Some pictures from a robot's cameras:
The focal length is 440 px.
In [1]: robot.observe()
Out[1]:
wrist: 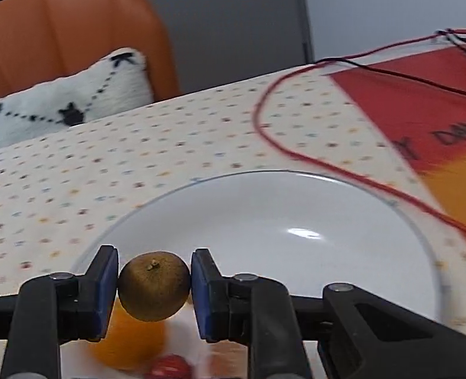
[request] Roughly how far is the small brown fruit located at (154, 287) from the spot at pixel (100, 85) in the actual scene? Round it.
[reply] I'd say 0.77 m.
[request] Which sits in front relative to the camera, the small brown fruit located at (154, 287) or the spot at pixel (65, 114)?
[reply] Should be the small brown fruit located at (154, 287).
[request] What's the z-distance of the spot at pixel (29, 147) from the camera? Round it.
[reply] I'd estimate 0.51 m.
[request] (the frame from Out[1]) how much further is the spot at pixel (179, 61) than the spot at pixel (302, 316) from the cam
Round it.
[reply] About 1.78 m further away.
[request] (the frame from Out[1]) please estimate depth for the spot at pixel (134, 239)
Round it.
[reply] It's 0.28 m away.
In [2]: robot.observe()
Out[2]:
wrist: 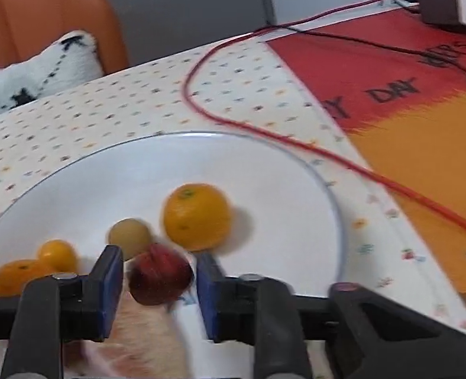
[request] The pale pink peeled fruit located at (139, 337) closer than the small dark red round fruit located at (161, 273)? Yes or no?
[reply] no
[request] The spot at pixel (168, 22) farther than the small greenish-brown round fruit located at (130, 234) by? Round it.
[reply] The spot at pixel (168, 22) is farther by 1.56 m.
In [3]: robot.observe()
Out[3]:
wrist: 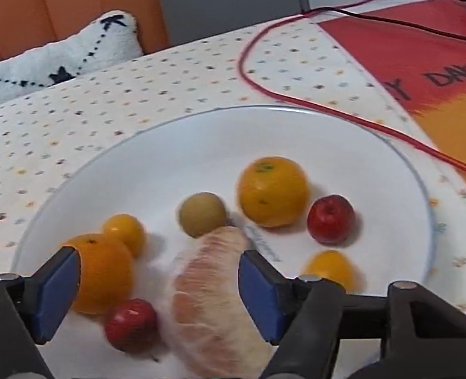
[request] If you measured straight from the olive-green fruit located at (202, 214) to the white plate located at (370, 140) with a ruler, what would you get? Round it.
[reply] 0.10 m
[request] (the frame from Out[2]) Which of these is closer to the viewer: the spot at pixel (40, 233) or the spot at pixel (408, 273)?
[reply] The nearer one is the spot at pixel (408, 273).
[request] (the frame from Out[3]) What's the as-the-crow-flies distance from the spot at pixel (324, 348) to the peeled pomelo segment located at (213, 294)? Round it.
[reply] roughly 0.13 m
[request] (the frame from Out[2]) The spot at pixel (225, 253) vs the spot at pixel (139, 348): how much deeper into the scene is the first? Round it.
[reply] Roughly 0.06 m.
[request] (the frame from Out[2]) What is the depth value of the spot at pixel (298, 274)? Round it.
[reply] Estimated at 0.20 m.
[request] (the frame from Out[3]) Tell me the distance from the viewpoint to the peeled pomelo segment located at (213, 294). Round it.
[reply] That's 0.19 m.
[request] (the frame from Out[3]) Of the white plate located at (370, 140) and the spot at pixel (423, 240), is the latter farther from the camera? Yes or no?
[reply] no
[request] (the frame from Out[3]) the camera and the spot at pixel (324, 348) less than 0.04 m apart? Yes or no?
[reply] no
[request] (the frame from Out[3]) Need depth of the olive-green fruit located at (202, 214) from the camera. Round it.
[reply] About 0.24 m.
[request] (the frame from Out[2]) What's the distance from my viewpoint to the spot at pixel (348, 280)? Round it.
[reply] Depth: 0.22 m.
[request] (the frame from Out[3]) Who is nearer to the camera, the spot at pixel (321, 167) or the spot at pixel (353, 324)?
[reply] I'd say the spot at pixel (353, 324).
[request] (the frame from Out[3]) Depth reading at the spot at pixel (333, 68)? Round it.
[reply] Maybe 0.38 m.
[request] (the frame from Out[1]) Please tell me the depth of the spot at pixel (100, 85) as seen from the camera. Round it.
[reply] The camera is 0.82 m from the spot at pixel (100, 85).
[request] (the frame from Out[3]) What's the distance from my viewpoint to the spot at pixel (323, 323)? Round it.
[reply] Approximately 0.08 m.
